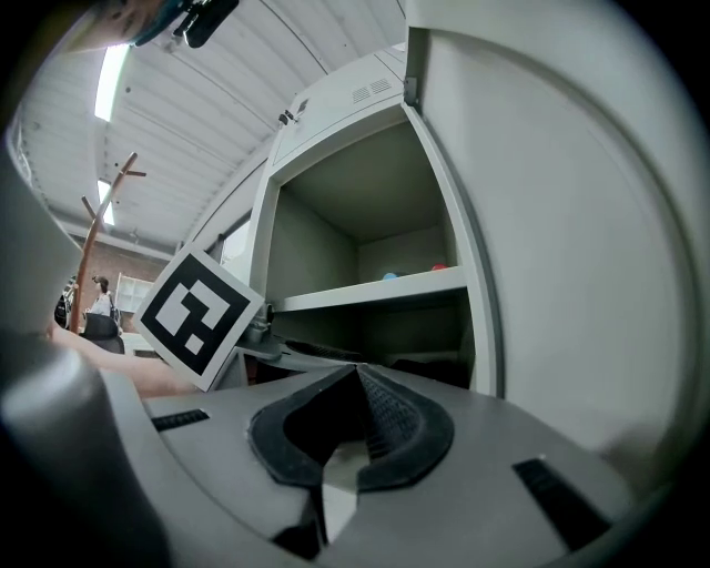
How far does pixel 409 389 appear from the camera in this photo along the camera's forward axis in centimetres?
7.2

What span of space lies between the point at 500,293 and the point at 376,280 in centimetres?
48.1

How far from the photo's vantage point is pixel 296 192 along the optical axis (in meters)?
0.298

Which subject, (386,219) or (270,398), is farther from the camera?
(386,219)

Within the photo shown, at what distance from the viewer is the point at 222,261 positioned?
2.180 metres

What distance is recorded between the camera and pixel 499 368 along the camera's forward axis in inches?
2.90

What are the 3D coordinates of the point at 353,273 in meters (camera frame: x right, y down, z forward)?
(-0.012, -0.031, 0.550)

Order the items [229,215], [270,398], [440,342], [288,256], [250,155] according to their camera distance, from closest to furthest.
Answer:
[270,398], [288,256], [440,342], [250,155], [229,215]

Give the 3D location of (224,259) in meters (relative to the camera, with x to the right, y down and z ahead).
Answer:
(-2.004, -0.360, 2.141)

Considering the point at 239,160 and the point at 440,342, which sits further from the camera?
the point at 239,160

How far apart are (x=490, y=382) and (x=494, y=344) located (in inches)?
0.86

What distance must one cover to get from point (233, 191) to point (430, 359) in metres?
2.473

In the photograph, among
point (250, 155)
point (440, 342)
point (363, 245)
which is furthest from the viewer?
point (250, 155)

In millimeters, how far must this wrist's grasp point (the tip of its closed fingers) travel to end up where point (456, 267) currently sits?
126

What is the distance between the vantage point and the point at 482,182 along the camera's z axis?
0.274 feet

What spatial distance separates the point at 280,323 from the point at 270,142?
6.108 ft

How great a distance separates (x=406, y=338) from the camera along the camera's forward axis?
49.2 centimetres

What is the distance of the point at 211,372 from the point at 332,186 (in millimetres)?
333

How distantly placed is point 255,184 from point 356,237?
1.795 m

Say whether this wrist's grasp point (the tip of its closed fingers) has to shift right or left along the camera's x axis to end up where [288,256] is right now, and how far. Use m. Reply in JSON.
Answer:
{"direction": "left", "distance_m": 0.121}

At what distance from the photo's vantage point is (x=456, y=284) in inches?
5.63

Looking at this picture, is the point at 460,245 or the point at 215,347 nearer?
the point at 215,347

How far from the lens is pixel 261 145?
1.307 meters

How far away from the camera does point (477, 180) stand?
87mm

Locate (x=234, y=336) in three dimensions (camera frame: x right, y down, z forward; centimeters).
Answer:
(-7.2, 3.2, 8.3)

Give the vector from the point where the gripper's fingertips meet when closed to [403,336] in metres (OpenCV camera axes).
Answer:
(0.150, 0.114, 0.391)

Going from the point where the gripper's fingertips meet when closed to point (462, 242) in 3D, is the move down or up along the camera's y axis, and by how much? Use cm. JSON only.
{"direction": "up", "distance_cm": 7.9}
